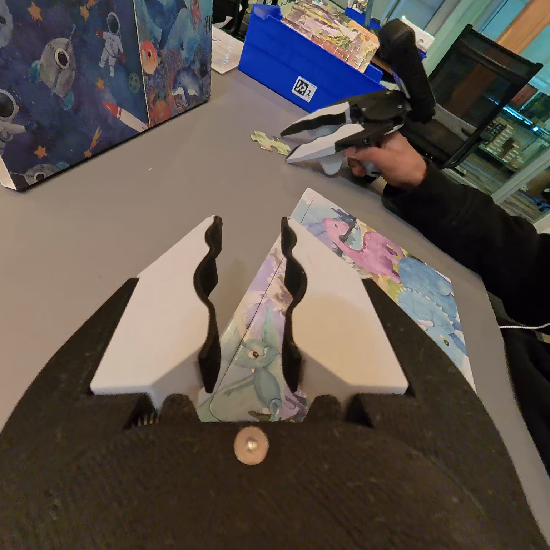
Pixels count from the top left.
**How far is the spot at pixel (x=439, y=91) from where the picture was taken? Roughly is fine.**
Roughly 69 in

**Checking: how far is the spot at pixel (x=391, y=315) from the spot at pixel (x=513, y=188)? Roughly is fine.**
Roughly 176 in

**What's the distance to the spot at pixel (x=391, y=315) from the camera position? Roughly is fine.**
Roughly 3 in

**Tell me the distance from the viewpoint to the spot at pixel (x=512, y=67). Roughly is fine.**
Roughly 59 in

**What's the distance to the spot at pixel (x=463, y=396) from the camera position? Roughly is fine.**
Roughly 3 in

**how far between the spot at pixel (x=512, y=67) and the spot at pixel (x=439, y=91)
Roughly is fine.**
Roughly 14 in

